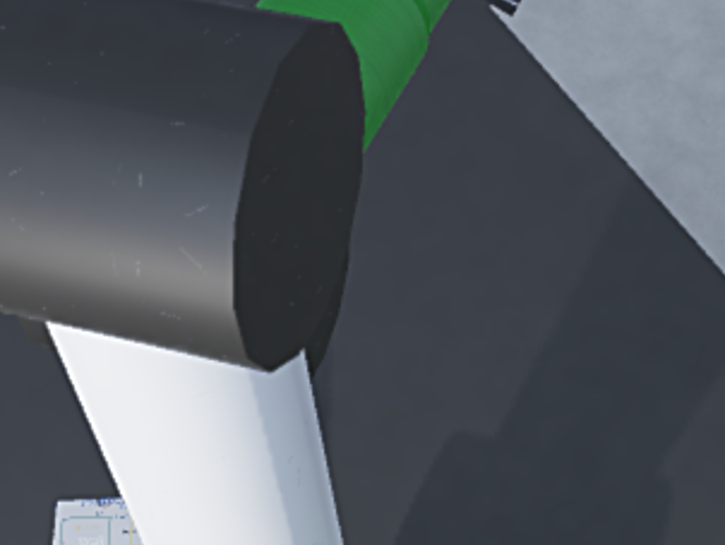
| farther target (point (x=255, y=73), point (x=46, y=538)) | Point (x=46, y=538). |
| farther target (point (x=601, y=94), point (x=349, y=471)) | Point (x=601, y=94). |
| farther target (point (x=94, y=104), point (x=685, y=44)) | Point (x=685, y=44). |
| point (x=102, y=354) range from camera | 38.9 centimetres. |
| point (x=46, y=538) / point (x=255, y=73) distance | 67.7 centimetres. |
